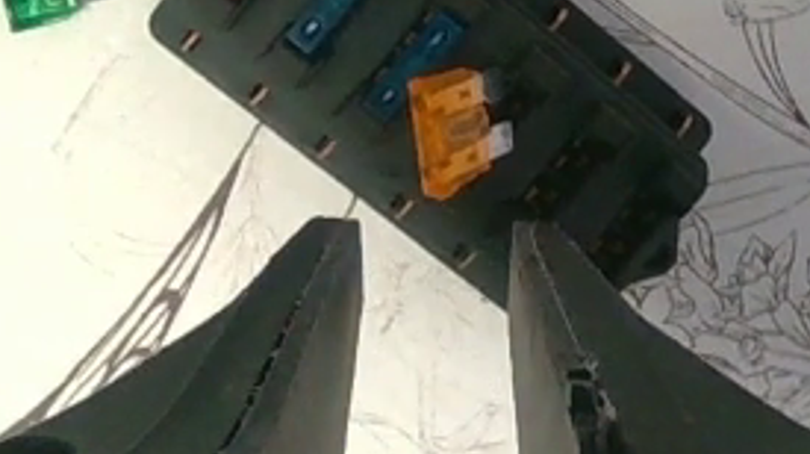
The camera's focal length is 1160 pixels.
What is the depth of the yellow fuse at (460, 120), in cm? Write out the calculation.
True size ≈ 1.8 cm
Edge pixels: (453, 72), (469, 180)
Size in pixels = sqrt((469 - 453)^2 + (180 - 72)^2) = 109 px
Depth = focal length * true size / size in pixels = 1160 * 1.8 / 109 = 19.2 cm
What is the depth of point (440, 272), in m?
0.224
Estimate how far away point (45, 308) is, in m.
0.217
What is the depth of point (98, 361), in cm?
22.0
